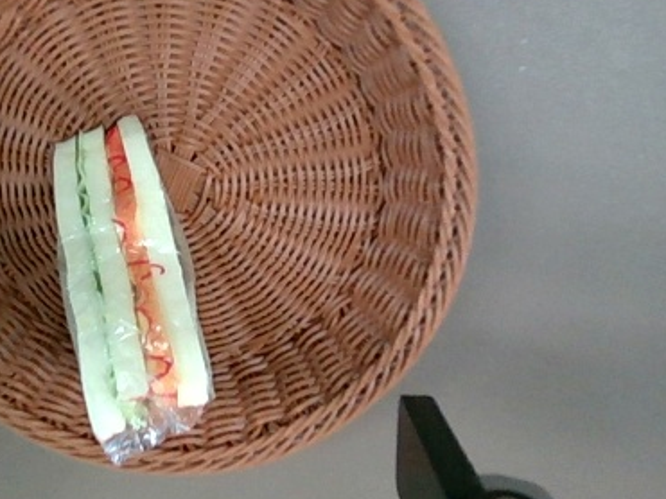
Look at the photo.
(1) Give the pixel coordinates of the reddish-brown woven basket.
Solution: 338,101
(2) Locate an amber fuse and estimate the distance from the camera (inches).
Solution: No amber fuse in this image
